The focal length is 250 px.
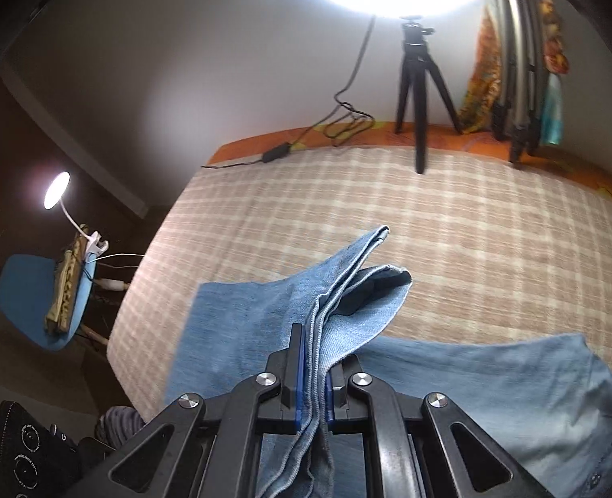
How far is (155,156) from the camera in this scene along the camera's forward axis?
840 mm

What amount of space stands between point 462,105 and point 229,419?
472 mm

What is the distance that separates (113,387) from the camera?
0.86m

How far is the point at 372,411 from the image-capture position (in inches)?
2.38

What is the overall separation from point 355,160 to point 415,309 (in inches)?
9.11

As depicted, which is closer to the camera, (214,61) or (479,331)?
(479,331)

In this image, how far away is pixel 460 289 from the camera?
203 millimetres

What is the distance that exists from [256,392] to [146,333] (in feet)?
1.26

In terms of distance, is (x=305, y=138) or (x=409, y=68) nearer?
(x=409, y=68)

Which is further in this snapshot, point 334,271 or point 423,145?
point 423,145

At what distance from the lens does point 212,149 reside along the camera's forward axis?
67.3 cm

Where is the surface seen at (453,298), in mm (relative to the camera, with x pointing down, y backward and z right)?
(45, -202, 139)

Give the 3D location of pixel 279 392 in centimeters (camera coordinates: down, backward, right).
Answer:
(4.9, -7.4, -0.9)

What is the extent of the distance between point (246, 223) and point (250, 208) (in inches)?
1.18

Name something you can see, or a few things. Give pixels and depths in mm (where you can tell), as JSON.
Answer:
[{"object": "black tripod", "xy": [419, 86], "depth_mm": 248}, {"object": "clip lamp", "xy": [58, 189]}, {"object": "pants", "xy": [487, 373], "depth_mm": 151}, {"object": "blue chair", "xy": [36, 304]}]

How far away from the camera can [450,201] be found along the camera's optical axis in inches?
9.98

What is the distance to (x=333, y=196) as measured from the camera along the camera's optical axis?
0.33 meters

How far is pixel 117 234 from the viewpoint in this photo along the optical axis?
1.35m
